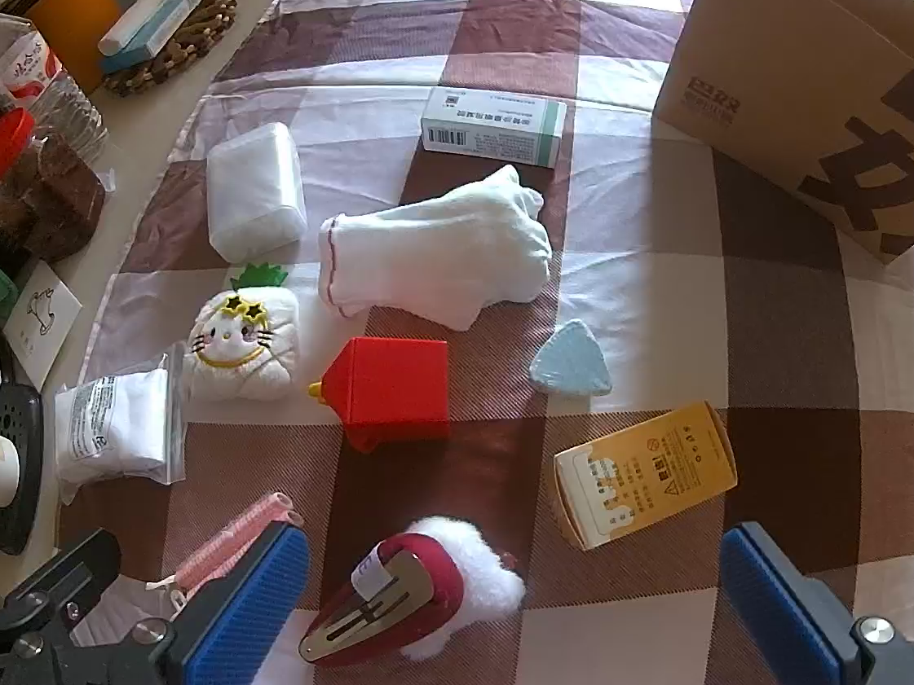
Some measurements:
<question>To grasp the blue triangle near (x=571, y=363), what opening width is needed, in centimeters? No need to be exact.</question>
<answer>4 cm</answer>
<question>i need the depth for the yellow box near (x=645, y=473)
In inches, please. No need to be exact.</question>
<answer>9 in</answer>
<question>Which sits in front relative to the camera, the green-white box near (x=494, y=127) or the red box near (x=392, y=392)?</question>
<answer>the red box</answer>
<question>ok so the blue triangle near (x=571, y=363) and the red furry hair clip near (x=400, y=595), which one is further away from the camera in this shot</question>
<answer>the blue triangle</answer>
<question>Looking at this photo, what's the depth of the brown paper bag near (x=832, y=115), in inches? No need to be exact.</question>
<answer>9 in</answer>
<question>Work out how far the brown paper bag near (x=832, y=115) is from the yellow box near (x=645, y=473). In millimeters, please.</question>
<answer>254 mm</answer>
